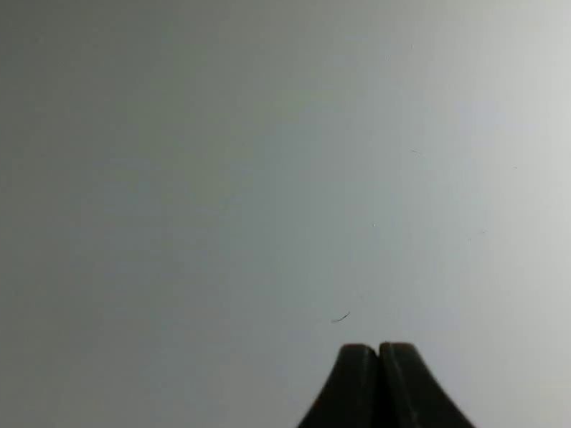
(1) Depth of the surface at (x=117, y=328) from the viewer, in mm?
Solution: 867
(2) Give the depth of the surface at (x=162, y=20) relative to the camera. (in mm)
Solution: 934
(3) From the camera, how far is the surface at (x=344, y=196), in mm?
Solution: 836
